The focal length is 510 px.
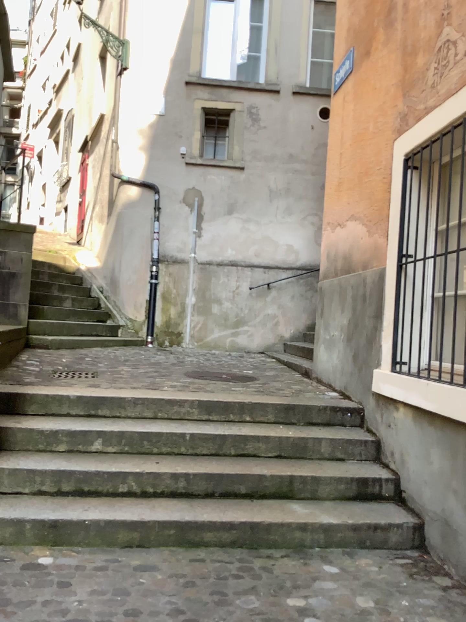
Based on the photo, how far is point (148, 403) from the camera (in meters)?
3.69

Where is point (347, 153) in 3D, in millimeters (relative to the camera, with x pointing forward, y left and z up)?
(4535, -997, 1375)

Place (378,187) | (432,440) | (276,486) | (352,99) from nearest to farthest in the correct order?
1. (432,440)
2. (276,486)
3. (378,187)
4. (352,99)

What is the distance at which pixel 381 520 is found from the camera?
2.83 m

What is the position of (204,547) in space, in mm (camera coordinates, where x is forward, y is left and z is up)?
(2596, 152, -1197)

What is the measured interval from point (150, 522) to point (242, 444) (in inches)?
33.5

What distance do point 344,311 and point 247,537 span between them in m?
2.14

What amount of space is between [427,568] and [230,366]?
8.35 feet

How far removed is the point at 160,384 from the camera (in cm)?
405

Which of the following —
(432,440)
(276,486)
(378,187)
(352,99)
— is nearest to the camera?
(432,440)

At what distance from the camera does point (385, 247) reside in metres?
3.55

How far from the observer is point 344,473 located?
3137 mm

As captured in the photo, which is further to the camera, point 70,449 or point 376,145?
point 376,145

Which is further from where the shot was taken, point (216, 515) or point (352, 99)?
point (352, 99)

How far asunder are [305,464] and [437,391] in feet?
3.17

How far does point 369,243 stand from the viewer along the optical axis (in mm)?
3854

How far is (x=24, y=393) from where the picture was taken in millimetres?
3527

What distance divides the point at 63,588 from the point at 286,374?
9.07ft

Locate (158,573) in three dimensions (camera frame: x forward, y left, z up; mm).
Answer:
(2346, 348, -1204)

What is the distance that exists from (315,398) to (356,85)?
265 centimetres

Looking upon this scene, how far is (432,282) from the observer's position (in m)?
3.14

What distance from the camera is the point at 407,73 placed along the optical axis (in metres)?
3.39
